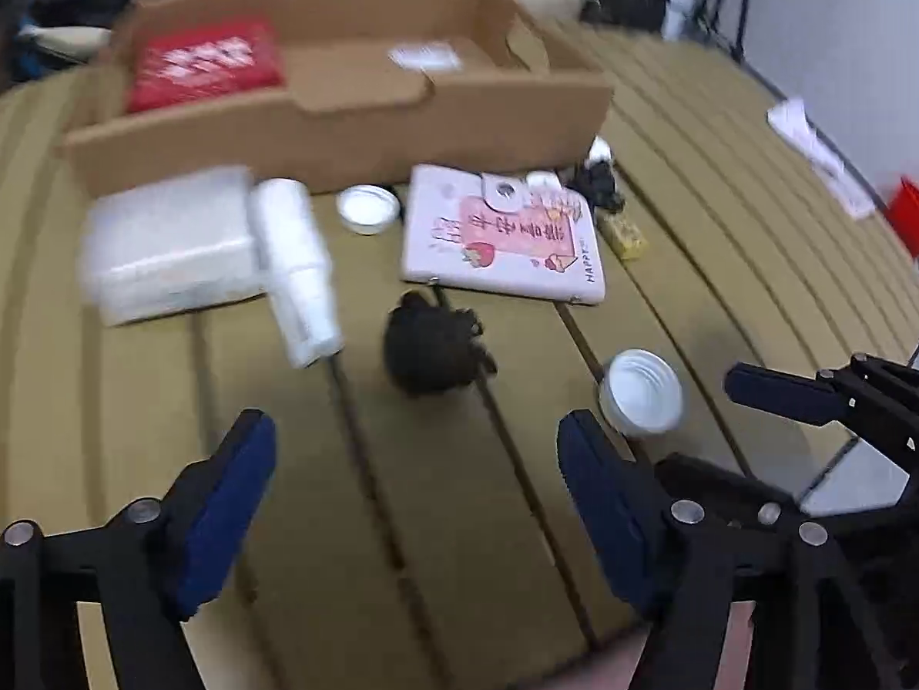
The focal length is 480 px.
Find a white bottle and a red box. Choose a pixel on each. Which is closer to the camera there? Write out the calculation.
White bottle: at (296, 262), depth ≈ 20.8 cm
Red box: at (233, 56), depth ≈ 28.8 cm
Compare the depths: 20.8 < 28.8
Closer: white bottle
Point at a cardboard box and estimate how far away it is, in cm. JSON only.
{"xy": [519, 102], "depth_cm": 25.1}
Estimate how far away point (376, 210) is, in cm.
24.9
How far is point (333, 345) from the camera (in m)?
0.198
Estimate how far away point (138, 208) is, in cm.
19.6
